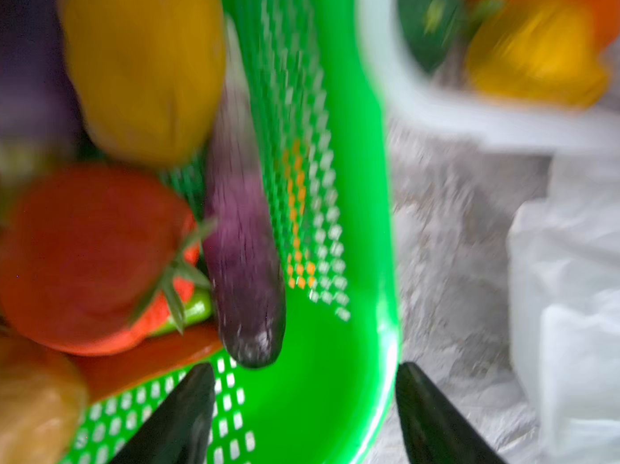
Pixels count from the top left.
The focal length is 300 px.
<question>If a tool must reach the yellow vegetable @ (142,54) from the side facing the purple eggplant @ (244,262), is that right or left, from the camera's view?</question>
<answer>Right.</answer>
<question>If the arm picks up the purple eggplant @ (244,262) and sets it down on the yellow vegetable @ (142,54), is its sideways motion in the image leftward?</question>
<answer>Yes.</answer>
<question>If the photo is cropped starting at the lower edge, would the purple eggplant @ (244,262) be removed before the yellow vegetable @ (142,54)?</question>
<answer>Yes.</answer>
